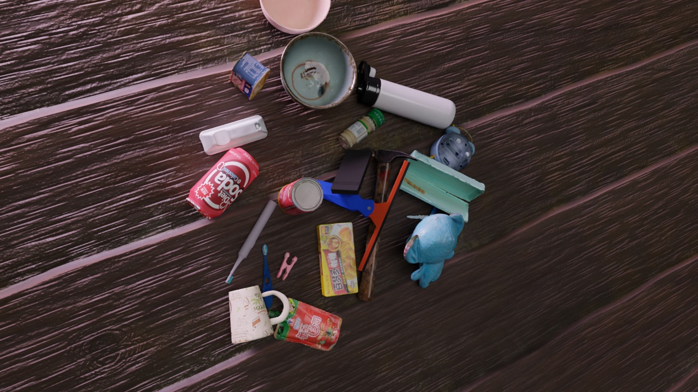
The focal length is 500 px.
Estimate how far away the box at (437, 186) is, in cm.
111.8
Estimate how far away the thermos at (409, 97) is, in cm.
113.1
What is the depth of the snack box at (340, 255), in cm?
106.7
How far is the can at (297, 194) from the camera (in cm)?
100.0
